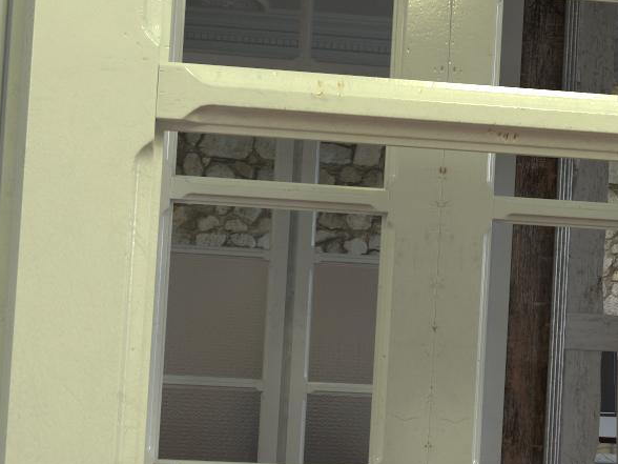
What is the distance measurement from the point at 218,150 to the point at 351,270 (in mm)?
572

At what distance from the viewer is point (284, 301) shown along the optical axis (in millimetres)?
2946

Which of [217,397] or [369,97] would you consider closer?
[369,97]

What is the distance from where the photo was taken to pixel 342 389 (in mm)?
2962

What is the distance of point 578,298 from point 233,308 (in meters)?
1.13

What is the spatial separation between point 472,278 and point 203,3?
1786 mm

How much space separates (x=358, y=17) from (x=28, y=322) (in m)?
2.59

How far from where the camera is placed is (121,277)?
0.56 meters

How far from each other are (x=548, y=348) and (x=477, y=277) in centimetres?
170

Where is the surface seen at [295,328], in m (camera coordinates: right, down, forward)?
(-0.04, 0.31, 2.95)

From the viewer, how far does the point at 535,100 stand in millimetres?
604

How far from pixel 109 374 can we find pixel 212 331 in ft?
7.84

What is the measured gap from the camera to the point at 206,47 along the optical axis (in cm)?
295

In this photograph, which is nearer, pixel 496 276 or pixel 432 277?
pixel 432 277

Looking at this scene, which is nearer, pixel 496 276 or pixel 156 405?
pixel 156 405

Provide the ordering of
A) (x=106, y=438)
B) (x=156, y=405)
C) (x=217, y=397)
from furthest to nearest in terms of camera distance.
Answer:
(x=217, y=397), (x=156, y=405), (x=106, y=438)

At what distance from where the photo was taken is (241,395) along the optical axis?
2.94m

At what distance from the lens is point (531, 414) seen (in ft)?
10.0

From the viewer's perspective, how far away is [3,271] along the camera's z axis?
0.57 meters

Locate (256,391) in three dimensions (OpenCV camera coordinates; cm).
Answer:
(-17, 51, 294)

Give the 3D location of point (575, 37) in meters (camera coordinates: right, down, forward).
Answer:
(0.87, -0.63, 3.08)

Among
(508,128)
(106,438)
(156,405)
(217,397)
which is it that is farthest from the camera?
(217,397)

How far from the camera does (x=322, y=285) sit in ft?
9.77
